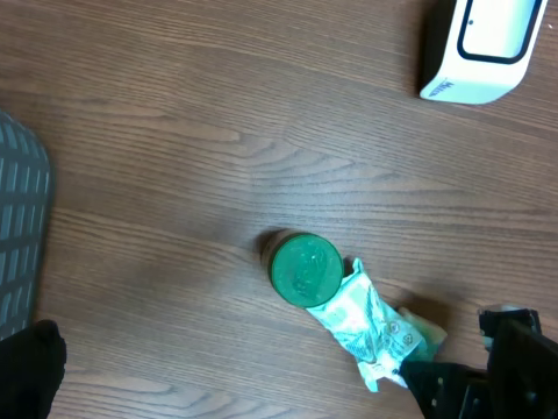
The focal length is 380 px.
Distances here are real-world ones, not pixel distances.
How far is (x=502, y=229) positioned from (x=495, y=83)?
6.65 inches

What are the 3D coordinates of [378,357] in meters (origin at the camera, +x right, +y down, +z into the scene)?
(0.100, 0.150, 0.388)

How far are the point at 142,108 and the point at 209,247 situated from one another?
0.166 m

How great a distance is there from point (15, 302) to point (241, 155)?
0.834 feet

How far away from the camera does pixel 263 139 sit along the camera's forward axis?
1.367 feet

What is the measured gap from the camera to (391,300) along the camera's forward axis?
43.6 cm

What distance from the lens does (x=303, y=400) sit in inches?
16.57

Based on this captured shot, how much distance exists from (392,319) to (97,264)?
316 mm

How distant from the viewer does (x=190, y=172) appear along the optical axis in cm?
40.5

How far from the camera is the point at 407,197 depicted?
44.0cm

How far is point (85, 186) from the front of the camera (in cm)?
38.9

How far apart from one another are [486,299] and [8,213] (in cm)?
49.1

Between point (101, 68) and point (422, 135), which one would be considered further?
point (422, 135)

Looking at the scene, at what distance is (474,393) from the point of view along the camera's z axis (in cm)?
31.6

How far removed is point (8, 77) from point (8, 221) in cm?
20.1

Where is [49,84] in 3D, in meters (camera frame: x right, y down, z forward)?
(-0.245, -0.133, 0.385)

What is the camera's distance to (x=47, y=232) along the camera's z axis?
38.1 centimetres

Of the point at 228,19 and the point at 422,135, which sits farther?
the point at 422,135

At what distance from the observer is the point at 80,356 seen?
387 mm

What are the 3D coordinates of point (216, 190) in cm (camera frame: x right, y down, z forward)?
(-6.8, -2.1, 40.9)

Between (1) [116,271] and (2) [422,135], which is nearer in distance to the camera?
(1) [116,271]
